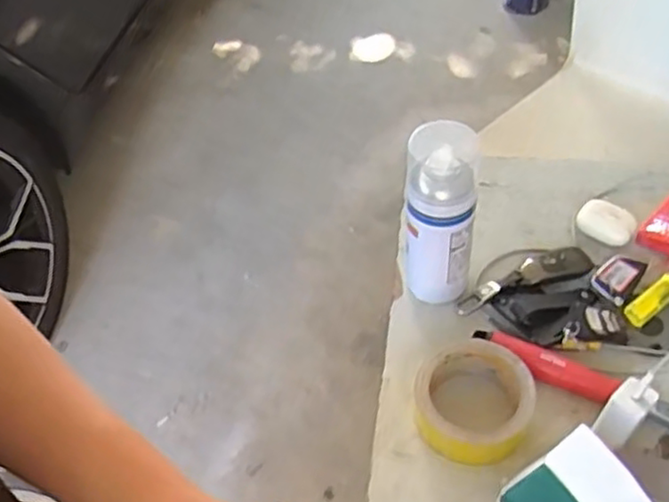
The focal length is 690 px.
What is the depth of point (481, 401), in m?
0.60
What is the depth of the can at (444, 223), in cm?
66.9
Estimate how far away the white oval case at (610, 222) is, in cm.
76.5
